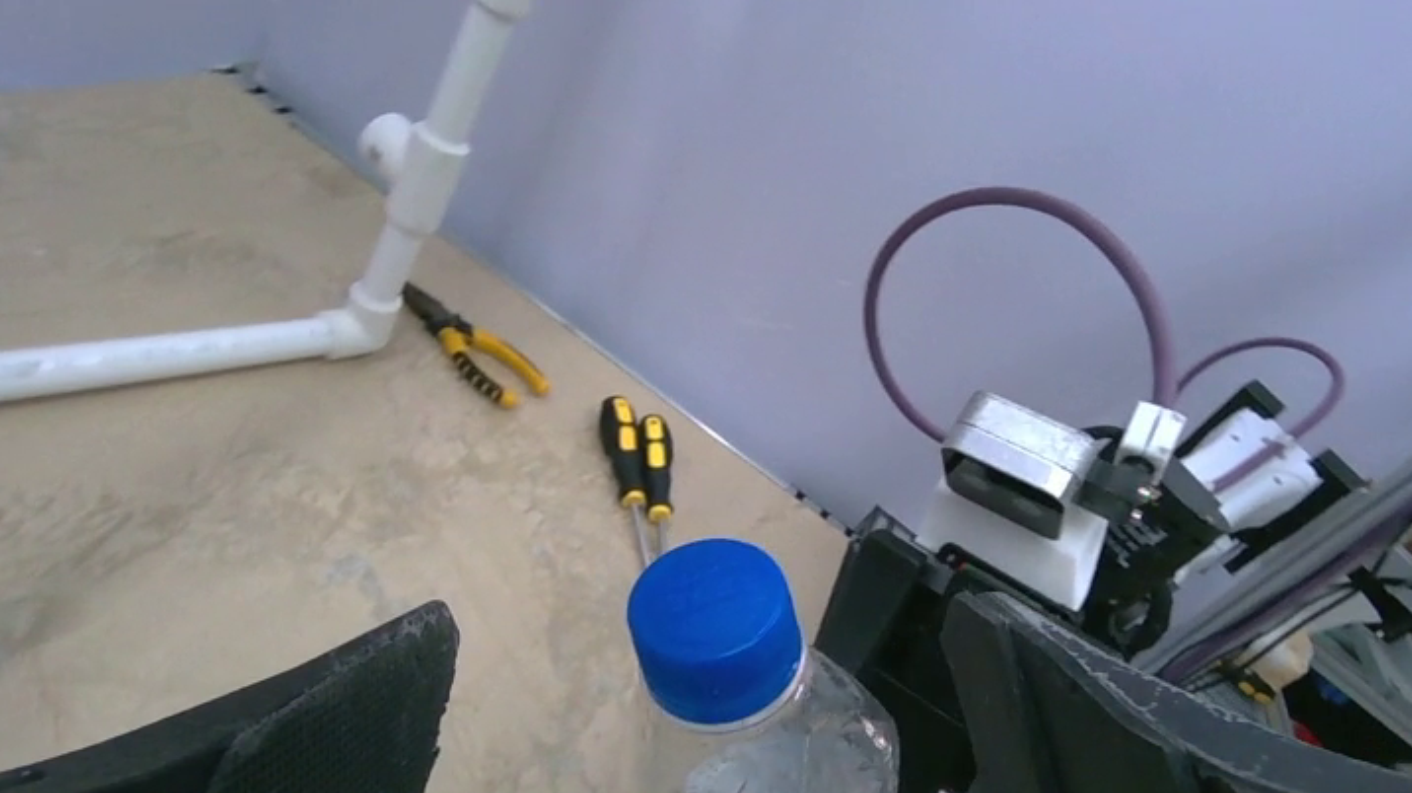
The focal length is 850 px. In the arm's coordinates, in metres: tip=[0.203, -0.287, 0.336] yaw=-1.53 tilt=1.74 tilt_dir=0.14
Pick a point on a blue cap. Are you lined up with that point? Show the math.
Blue cap: at (710, 612)
Going straight down, the gripper lands at: (716, 610)
Error right in the picture ≈ -0.002 m
Error up in the picture ≈ -0.003 m
Picture right, in the arm's axes = (cos(yaw), sin(yaw)) = (cos(-1.53), sin(-1.53)) = (0.041, -0.999)
Picture up, in the arm's axes = (-sin(yaw), cos(yaw)) = (0.999, 0.041)
Move = error right * picture right + error up * picture up = -0.002 * (0.041, -0.999) + (-0.003) * (0.999, 0.041) = (-0.003, 0.002) m
Target = tip + move = (0.203, -0.287) + (-0.003, 0.002) = (0.200, -0.285) m
Distance to move = sqrt((-0.003)^2 + 0.002^2) = 0.004 m
Lined up (within 0.02 m)? 0.004 < 0.02, so yes
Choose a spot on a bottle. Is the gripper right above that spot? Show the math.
Bottle: at (770, 758)
Going straight down, the gripper lands at: (716, 610)
Error right in the picture ≈ 0.023 m
Error up in the picture ≈ -0.010 m
Picture right, in the arm's axes = (cos(yaw), sin(yaw)) = (cos(-1.53), sin(-1.53)) = (0.041, -0.999)
Picture up, in the arm's axes = (-sin(yaw), cos(yaw)) = (0.999, 0.041)
Move = error right * picture right + error up * picture up = 0.023 * (0.041, -0.999) + (-0.010) * (0.999, 0.041) = (-0.009, -0.023) m
Target = tip + move = (0.203, -0.287) + (-0.009, -0.023) = (0.194, -0.310) m
Distance to move = sqrt((-0.009)^2 + (-0.023)^2) = 0.025 m
Lined up (within 0.02 m)? 0.025 >= 0.02, so no
